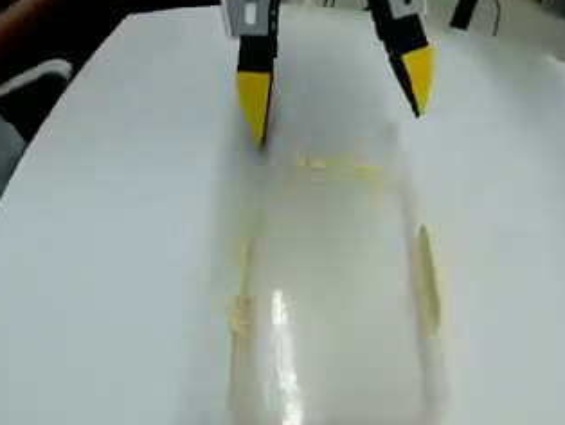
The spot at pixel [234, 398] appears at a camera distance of 170mm.
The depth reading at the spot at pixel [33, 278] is 212mm.
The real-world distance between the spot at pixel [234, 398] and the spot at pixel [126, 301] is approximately 85mm.
